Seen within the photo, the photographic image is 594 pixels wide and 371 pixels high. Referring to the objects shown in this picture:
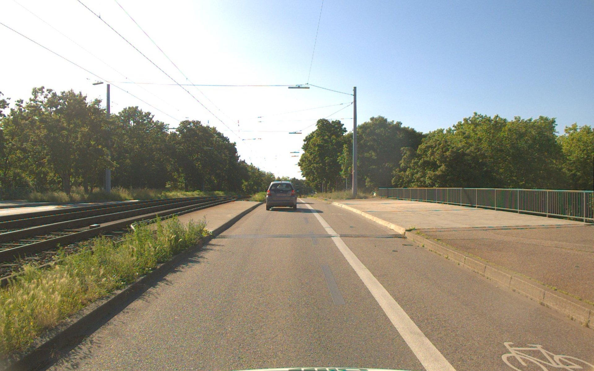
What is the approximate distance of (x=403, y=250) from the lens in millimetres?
11378

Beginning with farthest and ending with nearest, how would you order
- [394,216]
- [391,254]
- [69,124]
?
[69,124] > [394,216] > [391,254]

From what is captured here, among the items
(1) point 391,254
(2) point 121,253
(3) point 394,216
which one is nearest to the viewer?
(2) point 121,253

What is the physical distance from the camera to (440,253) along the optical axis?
11.1m

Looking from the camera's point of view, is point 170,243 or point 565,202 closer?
point 170,243

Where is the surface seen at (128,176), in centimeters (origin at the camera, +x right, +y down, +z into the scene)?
(-2706, -93, 7803)

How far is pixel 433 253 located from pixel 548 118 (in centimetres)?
5760

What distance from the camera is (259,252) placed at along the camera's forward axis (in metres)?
10.7

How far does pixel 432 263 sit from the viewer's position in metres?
9.63

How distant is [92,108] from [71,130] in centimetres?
401

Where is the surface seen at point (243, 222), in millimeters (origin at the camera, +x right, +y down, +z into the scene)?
(-2127, 1398, 18321)

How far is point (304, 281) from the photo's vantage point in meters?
7.70

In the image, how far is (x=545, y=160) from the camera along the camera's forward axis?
57888mm

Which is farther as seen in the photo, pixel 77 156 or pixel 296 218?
pixel 77 156

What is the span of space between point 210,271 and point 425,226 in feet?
27.7

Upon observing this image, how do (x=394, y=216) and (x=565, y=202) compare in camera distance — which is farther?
(x=394, y=216)

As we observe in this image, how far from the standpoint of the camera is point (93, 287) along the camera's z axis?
19.6 feet

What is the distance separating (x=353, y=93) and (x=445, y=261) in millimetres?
42915

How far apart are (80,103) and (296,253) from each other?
36061 mm

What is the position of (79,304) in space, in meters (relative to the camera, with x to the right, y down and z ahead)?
(-2.44, 1.27, 5.49)

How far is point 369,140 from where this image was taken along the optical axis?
210ft

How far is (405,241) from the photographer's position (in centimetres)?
1308

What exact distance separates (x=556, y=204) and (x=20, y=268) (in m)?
16.9
